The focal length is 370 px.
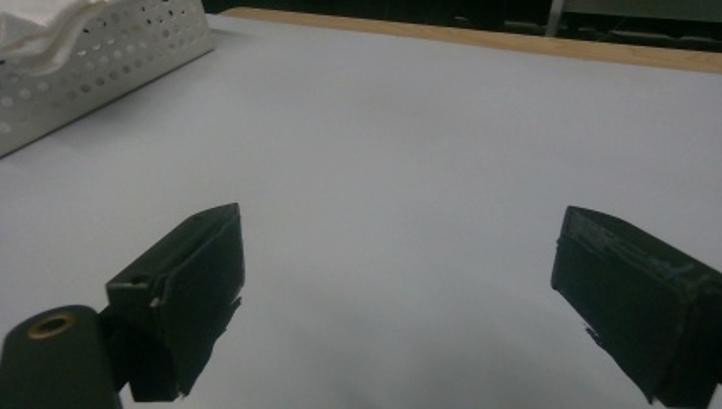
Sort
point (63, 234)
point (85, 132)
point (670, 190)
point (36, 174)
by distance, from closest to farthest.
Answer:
point (670, 190), point (63, 234), point (36, 174), point (85, 132)

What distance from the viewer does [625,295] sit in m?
0.069

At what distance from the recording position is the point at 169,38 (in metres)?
0.409

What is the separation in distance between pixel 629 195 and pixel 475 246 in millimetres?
101

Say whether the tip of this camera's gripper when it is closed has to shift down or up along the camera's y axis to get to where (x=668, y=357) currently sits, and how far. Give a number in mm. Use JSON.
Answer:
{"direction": "down", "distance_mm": 17}

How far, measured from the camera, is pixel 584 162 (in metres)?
0.242

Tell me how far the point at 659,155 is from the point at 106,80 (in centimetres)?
47.8

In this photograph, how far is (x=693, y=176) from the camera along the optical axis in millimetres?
223

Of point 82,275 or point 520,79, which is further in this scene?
point 520,79

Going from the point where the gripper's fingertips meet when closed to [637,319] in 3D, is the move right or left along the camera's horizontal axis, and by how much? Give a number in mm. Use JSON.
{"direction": "right", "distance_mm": 42}

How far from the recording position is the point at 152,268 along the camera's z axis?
0.063 meters

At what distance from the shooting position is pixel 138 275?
0.060 metres

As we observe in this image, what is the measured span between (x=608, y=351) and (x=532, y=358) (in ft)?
0.306

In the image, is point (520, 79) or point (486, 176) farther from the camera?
point (520, 79)

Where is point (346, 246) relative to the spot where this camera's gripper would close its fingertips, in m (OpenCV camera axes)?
(-0.016, 0.015, 0.100)

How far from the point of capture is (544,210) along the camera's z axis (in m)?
0.216

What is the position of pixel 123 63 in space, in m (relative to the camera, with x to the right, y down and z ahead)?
(-0.242, -0.145, 0.377)

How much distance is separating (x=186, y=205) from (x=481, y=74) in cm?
28.0

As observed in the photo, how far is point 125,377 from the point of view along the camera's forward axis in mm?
63

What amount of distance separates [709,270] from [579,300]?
25 mm

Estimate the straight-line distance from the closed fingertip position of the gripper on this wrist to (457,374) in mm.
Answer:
84

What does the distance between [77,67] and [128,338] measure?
0.394 m

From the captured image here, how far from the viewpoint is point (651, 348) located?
0.210 feet

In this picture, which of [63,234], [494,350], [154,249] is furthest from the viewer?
[63,234]

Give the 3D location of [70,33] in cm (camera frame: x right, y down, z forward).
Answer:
(-25.1, -15.0, 31.9)

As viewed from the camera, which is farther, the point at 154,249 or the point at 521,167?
the point at 521,167

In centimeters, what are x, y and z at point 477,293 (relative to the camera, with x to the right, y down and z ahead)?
(5.8, 4.4, 18.2)
